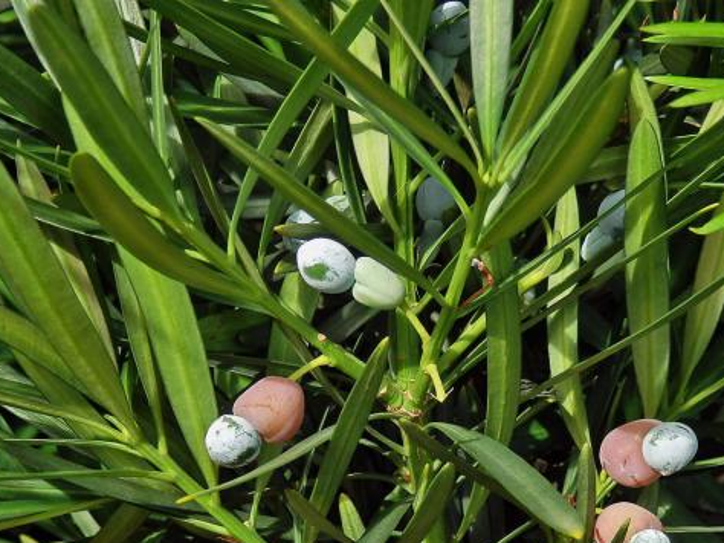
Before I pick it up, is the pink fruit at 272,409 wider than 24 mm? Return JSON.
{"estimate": false}
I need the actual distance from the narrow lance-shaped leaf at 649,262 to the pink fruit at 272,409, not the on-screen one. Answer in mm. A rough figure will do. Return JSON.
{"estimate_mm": 77}
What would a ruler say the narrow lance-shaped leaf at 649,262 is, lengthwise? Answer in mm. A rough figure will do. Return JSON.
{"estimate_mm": 65}
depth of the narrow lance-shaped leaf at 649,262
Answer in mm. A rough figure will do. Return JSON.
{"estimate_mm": 346}
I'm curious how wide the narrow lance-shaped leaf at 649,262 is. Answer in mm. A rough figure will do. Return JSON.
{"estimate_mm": 8}
